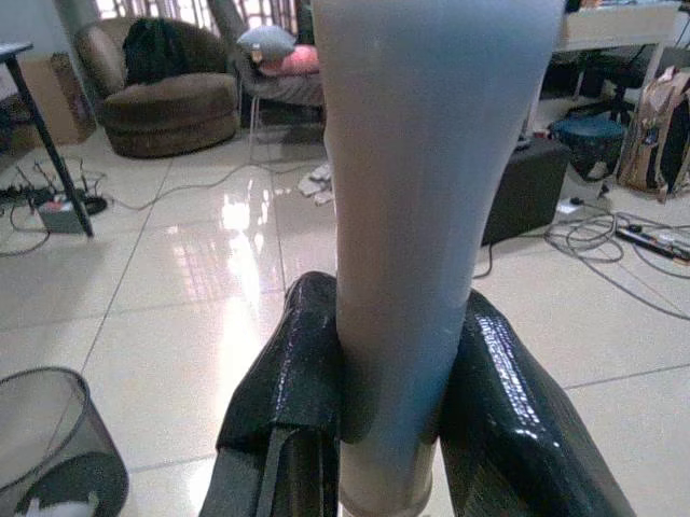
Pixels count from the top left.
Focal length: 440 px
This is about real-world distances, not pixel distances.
From pixel (405,320) to pixel (52,490) it is 34.0 in.
The distance between the camera and pixel (623,217) comes out to 60.6 in.
The depth of pixel (107,359) is 43.2 in.
